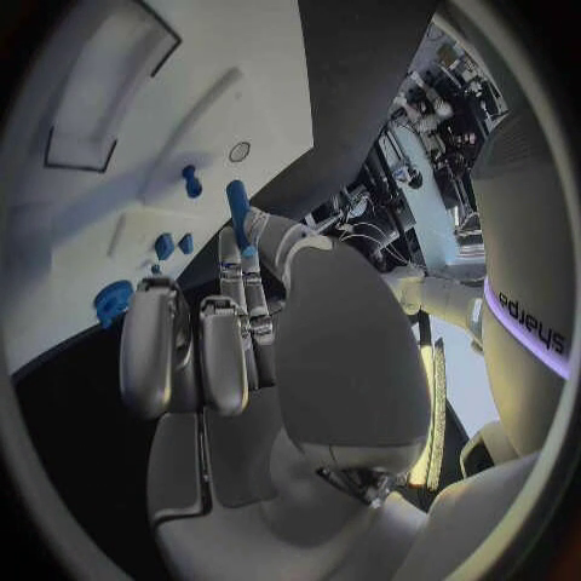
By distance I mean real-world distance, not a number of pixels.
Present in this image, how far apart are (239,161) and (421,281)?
1.747 ft

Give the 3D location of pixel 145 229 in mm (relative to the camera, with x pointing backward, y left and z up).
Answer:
(-122, 141, 48)

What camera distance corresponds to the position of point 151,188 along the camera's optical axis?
3.69 inches

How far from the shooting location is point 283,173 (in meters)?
0.23

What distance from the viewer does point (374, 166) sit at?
453mm

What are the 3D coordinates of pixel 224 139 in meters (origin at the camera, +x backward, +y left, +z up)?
(-0.107, 0.052, 0.099)

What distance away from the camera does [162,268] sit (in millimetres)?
210

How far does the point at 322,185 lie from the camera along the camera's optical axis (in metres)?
0.41

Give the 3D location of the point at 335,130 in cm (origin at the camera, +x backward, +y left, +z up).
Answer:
(-19.7, -7.5, 19.5)

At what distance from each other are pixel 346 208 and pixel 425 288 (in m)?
1.06

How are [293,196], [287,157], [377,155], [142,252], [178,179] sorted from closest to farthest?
[178,179]
[142,252]
[287,157]
[293,196]
[377,155]

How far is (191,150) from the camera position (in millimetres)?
94

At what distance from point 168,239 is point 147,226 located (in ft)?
0.10

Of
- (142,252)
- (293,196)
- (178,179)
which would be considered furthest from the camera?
(293,196)

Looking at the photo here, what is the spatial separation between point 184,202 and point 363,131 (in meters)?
0.32

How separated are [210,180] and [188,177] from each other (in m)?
0.04

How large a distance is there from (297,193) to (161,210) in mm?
290

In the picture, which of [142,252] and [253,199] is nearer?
[142,252]

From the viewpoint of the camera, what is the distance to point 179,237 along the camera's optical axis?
0.18m

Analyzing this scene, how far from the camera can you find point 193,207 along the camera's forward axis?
0.15 meters

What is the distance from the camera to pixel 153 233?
5.27 inches

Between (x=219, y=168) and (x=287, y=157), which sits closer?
(x=219, y=168)

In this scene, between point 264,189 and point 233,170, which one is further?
point 264,189
